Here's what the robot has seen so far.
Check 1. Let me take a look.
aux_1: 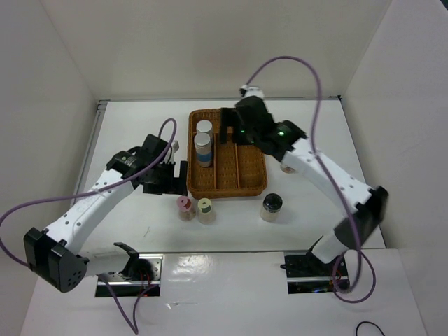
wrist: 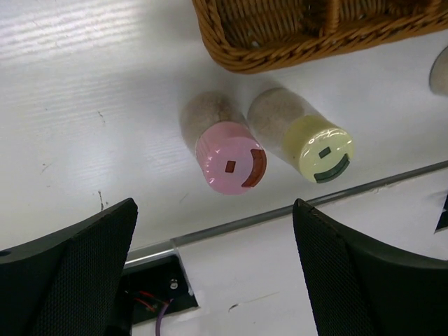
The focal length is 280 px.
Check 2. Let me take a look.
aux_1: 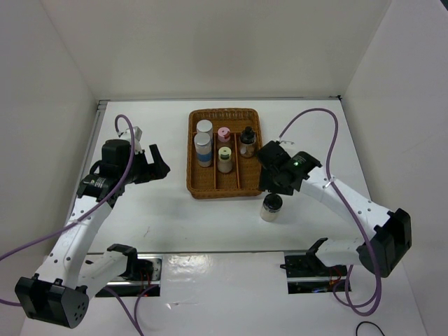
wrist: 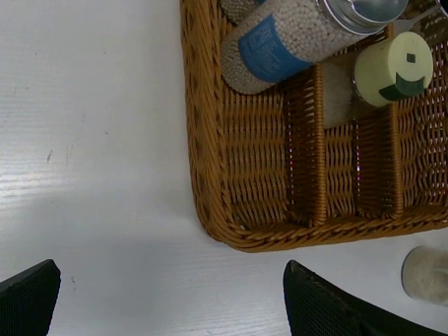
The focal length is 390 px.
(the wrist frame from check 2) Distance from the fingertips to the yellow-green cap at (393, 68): 241 mm.
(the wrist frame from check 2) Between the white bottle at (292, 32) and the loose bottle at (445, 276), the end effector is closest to the white bottle.
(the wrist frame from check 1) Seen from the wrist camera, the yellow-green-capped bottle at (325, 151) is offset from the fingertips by 82 mm to the right.
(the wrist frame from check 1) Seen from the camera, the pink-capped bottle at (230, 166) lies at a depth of 193 mm.
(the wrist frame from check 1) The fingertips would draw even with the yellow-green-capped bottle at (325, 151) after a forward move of 61 mm.
